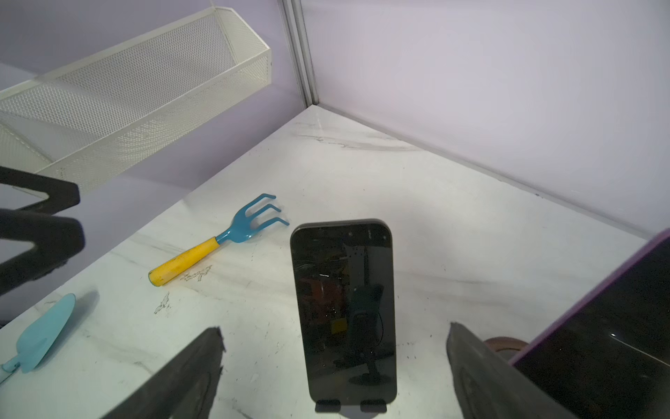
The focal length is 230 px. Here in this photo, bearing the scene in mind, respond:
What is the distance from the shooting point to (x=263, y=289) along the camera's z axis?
32.3cm

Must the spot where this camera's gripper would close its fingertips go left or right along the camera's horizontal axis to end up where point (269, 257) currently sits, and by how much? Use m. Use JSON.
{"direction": "left", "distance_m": 0.092}

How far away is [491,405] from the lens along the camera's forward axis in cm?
7.1

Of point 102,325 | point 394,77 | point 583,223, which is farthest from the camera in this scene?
point 394,77

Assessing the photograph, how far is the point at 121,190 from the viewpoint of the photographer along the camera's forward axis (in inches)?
17.13

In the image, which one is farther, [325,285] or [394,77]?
[394,77]

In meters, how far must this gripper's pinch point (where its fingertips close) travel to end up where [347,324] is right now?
0.090

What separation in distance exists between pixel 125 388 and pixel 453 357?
375 mm

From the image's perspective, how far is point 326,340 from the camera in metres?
0.183

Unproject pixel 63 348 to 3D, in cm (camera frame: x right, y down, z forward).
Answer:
(-36.2, 18.3, 31.8)

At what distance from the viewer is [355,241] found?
16.1 cm

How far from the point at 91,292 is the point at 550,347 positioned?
1.839ft

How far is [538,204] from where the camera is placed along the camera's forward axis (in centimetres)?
33.1

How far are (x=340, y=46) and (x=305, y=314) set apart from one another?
487 mm

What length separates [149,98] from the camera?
374 mm

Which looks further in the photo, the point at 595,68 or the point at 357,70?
the point at 357,70

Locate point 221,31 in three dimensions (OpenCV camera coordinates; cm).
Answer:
(-18.8, -27.9, 40.5)

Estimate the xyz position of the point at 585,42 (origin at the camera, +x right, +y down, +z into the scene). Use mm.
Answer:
(270, -160, 248)

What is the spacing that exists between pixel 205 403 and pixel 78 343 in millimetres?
396

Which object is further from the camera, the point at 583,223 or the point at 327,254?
the point at 583,223

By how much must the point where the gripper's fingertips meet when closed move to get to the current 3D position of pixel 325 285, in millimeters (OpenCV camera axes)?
(-5, 4, 76)

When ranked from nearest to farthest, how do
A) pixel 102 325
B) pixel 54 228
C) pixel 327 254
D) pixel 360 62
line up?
pixel 54 228, pixel 327 254, pixel 102 325, pixel 360 62

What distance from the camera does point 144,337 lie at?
0.309 metres

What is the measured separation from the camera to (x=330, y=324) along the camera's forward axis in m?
0.179

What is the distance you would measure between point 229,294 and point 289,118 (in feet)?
1.496

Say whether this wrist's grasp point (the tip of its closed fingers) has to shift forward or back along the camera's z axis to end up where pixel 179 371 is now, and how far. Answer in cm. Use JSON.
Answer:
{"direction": "back", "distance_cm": 2.3}

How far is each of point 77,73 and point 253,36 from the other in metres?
0.235
